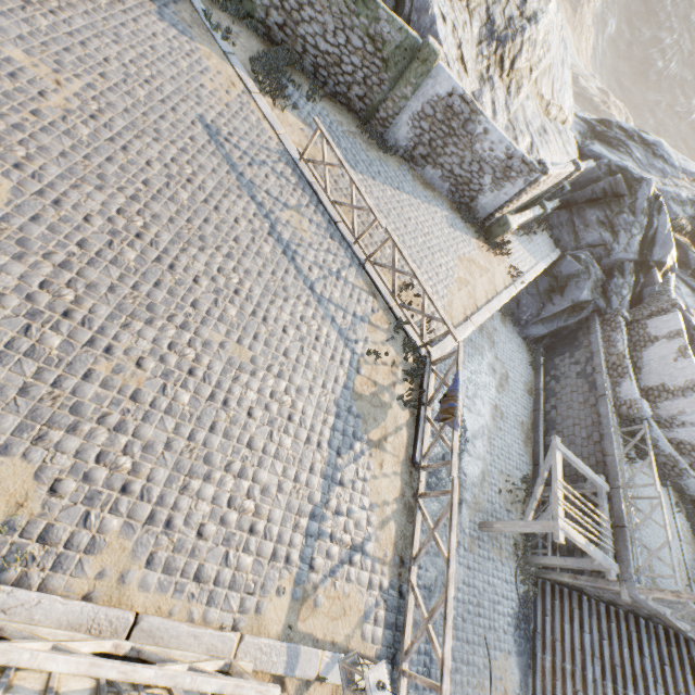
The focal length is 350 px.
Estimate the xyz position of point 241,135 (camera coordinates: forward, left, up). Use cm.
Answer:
(921, 281, 563)

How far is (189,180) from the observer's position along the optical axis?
7.70 meters

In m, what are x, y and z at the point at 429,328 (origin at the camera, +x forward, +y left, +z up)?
(10.20, -2.41, 0.56)

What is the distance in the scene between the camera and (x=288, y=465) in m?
6.41

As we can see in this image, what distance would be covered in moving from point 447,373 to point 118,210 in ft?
25.8

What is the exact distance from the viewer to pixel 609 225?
19250mm

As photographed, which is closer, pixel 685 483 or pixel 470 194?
pixel 470 194

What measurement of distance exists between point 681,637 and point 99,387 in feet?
63.7

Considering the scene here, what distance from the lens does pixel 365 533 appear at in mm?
6730

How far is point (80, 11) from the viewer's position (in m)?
7.86

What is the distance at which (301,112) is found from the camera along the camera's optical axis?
11203mm

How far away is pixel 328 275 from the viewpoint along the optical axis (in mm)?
8961

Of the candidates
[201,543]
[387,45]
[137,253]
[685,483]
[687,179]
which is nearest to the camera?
[201,543]

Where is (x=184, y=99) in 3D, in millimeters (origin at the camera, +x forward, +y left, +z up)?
(8562, 4027, 6114)

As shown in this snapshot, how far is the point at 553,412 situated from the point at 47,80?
21252 mm

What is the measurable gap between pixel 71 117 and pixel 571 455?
16.9 m

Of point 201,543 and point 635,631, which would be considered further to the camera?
point 635,631

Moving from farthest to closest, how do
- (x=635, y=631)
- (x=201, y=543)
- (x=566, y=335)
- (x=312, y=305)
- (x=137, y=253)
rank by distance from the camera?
(x=566, y=335)
(x=635, y=631)
(x=312, y=305)
(x=137, y=253)
(x=201, y=543)

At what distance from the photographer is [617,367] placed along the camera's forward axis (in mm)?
16906

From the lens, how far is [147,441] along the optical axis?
210 inches

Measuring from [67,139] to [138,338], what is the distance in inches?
165

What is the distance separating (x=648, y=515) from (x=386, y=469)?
11.1 m

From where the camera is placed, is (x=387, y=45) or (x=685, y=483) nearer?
(x=387, y=45)
